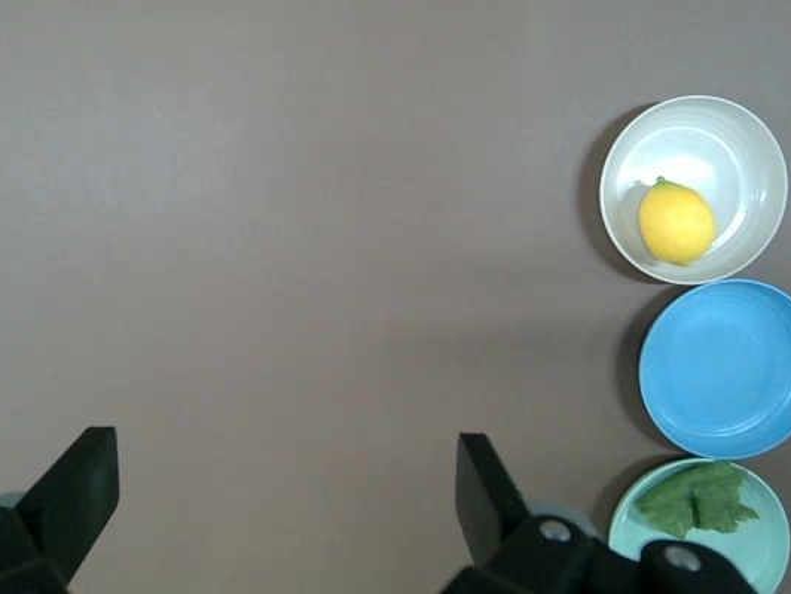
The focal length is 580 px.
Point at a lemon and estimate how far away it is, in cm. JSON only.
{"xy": [675, 219], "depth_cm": 56.6}
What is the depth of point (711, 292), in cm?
62.3
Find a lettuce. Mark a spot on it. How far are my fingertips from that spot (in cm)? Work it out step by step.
Where the fingertips would meet: pixel (288, 461), depth: about 16.4 cm
Lettuce: pixel (699, 499), depth: about 63.2 cm
Forward = object depth - fingertip depth = 63.2 - 16.4 = 46.8 cm
Right of the fingertips: about 42.6 cm
Down from the fingertips: about 22.1 cm
Straight-line distance = sqrt(forward^2 + right^2 + down^2) = sqrt(46.8^2 + 42.6^2 + 22.1^2) = 67.0 cm
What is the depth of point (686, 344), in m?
0.63
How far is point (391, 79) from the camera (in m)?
0.61
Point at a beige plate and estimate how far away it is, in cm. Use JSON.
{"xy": [620, 170], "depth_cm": 61.4}
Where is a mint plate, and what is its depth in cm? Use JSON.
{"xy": [631, 535], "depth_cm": 64.3}
